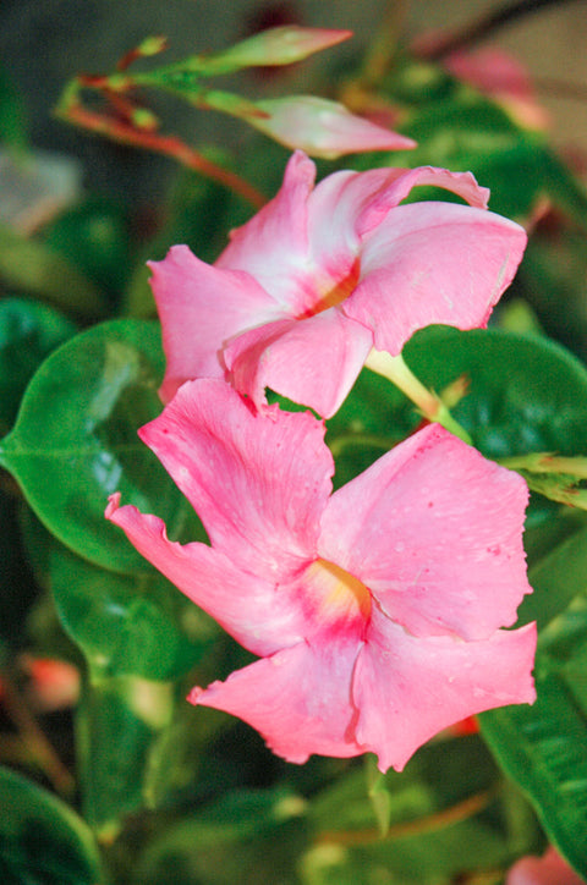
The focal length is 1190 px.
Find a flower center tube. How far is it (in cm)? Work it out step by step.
Pixel: (339, 593)
Endpoints: (311, 565), (366, 620)
Apparent size = sqrt((366 - 311)^2 + (620 - 565)^2) = 78 px
Actual size: about 1.4 cm
Depth = focal length * actual size / apparent size = 1190 * 1.4 / 78 = 21.4 cm
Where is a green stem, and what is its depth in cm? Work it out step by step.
Pixel: (415, 391)
Endpoints: (371, 351), (471, 443)
Apparent size = sqrt((471 - 371)^2 + (443 - 351)^2) = 136 px
Actual size: about 2.4 cm
Depth = focal length * actual size / apparent size = 1190 * 2.4 / 136 = 21.0 cm
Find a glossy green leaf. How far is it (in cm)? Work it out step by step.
Pixel: (129, 620)
Endpoints: (51, 581), (201, 655)
Apparent size = sqrt((201 - 51)^2 + (655 - 581)^2) = 167 px
Actual size: about 3.4 cm
Depth = focal length * actual size / apparent size = 1190 * 3.4 / 167 = 24.2 cm
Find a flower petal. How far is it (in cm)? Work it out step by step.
Pixel: (433, 536)
Endpoints: (365, 472), (516, 616)
Apparent size = sqrt((516 - 365)^2 + (616 - 472)^2) = 209 px
Actual size: about 3.2 cm
Depth = focal length * actual size / apparent size = 1190 * 3.2 / 209 = 18.2 cm
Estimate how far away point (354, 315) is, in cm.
18.7
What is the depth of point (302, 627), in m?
0.204
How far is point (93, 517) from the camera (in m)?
0.227
